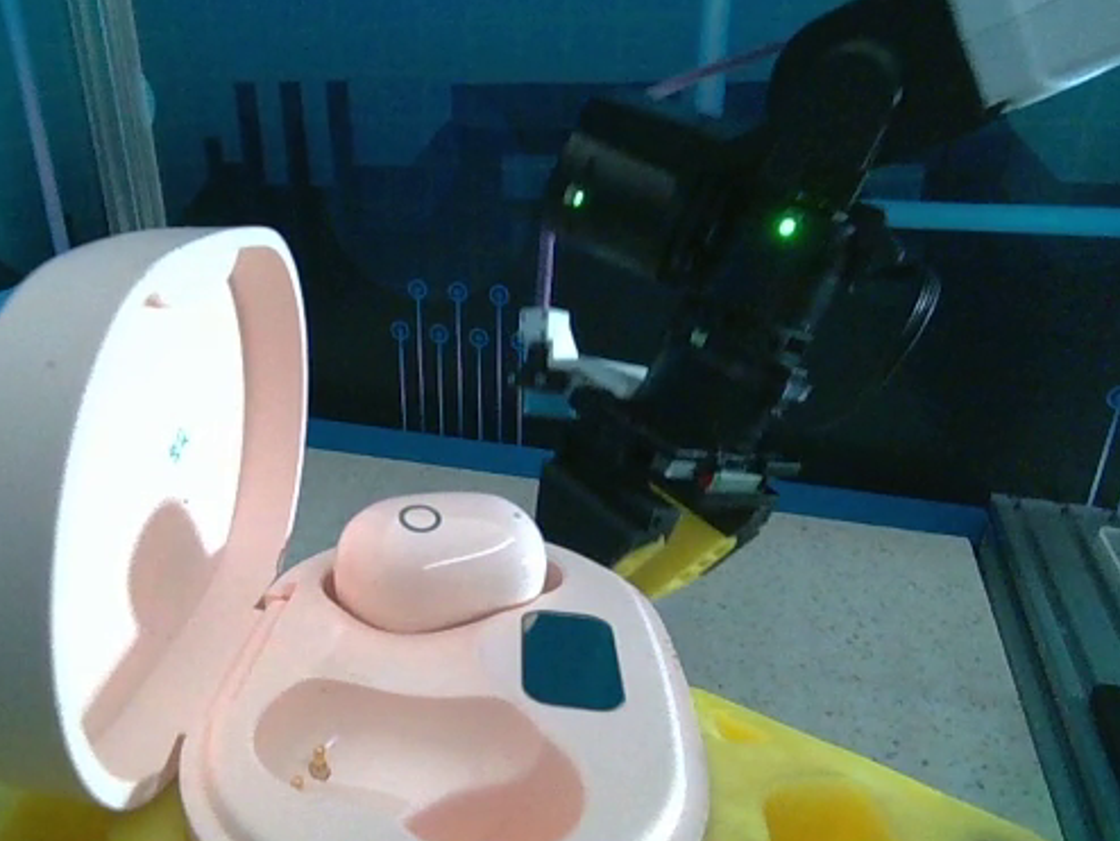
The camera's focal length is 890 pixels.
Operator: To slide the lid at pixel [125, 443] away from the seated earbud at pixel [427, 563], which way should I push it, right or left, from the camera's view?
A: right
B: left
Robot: B
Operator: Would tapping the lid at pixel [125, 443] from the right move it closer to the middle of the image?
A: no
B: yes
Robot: A
